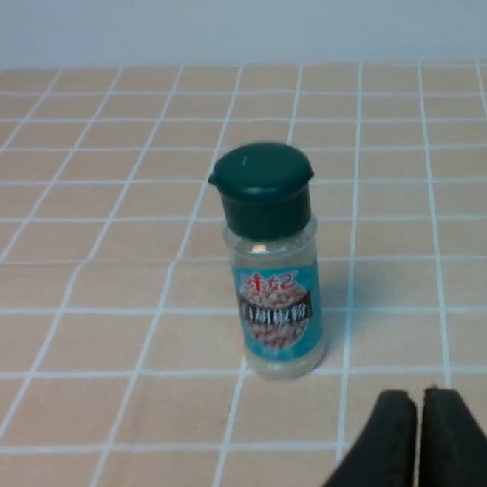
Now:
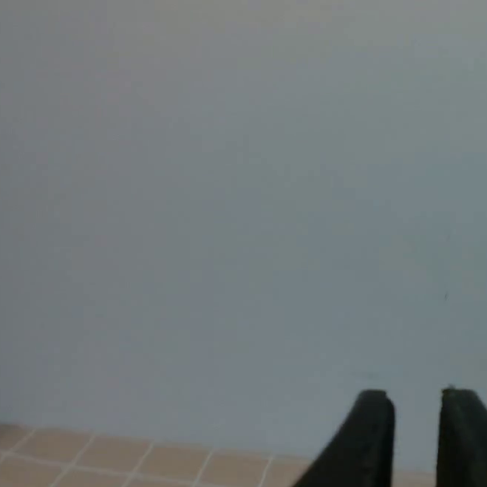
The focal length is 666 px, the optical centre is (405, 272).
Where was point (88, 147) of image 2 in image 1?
out of view
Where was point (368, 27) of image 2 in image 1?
out of view
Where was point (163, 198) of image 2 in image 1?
out of view
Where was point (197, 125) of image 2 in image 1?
out of view
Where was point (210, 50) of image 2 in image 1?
out of view
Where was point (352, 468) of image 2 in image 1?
on the gripper
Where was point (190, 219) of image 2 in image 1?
out of view
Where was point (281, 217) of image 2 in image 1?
out of view
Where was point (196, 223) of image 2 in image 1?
out of view
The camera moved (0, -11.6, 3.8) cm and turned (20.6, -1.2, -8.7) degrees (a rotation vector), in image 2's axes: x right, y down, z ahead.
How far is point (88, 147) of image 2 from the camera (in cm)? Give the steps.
In image 1: out of view, so can't triangulate
Depth ≈ 43.3 cm
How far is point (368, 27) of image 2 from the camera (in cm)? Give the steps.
In image 1: out of view, so can't triangulate
Depth ≈ 39.7 cm
